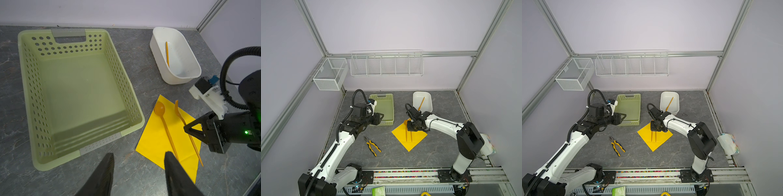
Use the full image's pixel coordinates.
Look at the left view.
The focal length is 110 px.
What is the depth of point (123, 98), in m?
0.341
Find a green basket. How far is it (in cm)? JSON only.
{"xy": [29, 88], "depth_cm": 22.1}
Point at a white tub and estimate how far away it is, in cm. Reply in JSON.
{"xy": [178, 79], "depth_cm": 39.6}
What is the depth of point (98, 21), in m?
0.466
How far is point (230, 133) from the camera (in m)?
0.215
